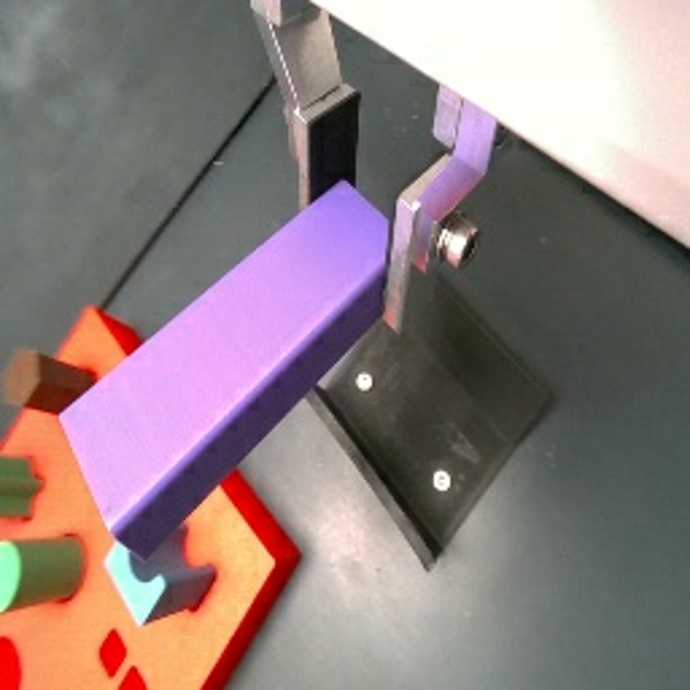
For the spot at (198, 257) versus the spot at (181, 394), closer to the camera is the spot at (181, 394).
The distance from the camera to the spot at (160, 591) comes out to 22.8 centimeters.
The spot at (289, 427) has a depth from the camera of 33.3 centimeters.
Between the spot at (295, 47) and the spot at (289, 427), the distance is 23.0 centimeters.
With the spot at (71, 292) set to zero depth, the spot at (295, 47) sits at -25.4 centimeters.
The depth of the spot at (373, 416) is 30.9 centimeters.
